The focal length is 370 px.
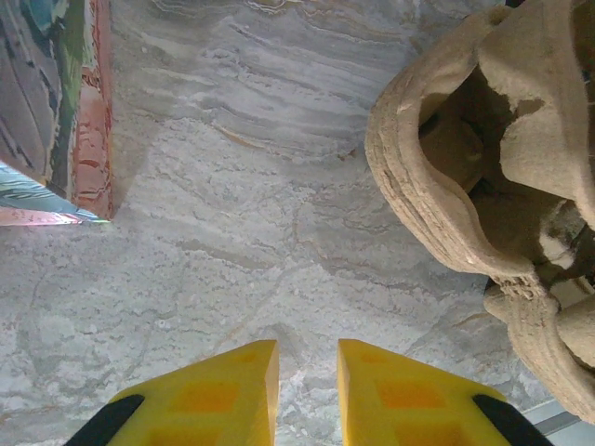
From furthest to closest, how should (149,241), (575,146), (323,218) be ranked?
1. (323,218)
2. (149,241)
3. (575,146)

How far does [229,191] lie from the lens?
0.584 ft

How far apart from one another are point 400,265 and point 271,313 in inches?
3.09

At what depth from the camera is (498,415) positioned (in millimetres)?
57

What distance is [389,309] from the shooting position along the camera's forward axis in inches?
7.93

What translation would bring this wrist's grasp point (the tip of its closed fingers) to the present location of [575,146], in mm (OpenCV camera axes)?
(77, -57, 10)

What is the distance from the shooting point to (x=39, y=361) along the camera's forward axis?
146 mm

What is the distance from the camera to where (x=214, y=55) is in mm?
182

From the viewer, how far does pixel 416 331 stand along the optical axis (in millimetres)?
206

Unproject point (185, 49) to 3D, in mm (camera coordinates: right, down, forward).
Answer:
(-57, -85, 177)

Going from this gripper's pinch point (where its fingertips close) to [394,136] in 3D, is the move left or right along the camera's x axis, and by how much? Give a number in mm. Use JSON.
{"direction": "right", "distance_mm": 36}

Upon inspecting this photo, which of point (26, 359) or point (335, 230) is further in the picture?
point (335, 230)

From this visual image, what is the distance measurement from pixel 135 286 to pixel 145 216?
31mm

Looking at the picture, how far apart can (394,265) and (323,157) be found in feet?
0.24

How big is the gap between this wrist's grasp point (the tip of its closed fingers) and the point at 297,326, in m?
0.09

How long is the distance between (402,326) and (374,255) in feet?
0.14

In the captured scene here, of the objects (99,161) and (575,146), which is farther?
(99,161)

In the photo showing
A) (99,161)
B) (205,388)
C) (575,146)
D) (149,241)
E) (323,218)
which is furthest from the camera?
(323,218)

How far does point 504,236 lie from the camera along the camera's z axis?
174mm

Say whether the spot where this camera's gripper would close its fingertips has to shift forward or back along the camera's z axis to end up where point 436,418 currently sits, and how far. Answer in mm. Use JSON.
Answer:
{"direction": "back", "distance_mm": 35}

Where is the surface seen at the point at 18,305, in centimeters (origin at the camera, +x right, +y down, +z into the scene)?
(-11.4, 3.3, 14.5)

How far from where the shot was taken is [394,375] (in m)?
0.07

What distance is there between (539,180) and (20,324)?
0.661ft

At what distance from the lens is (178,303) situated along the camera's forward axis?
0.543 ft

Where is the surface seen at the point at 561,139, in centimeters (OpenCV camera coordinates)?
(7.6, -2.5, 10.6)

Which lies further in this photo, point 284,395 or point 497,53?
point 284,395

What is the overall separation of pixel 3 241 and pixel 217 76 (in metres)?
0.12
